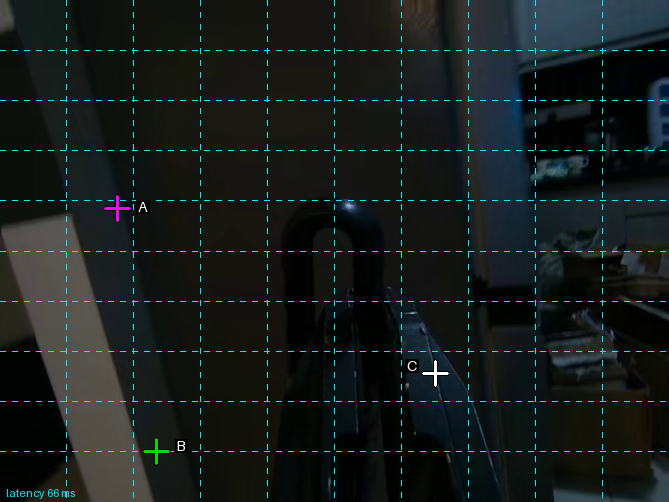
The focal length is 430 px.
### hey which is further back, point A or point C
My answer is point A.

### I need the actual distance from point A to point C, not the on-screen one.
Looks like 25.0 in.

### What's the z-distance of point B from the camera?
Somewhere near 24.4 in.

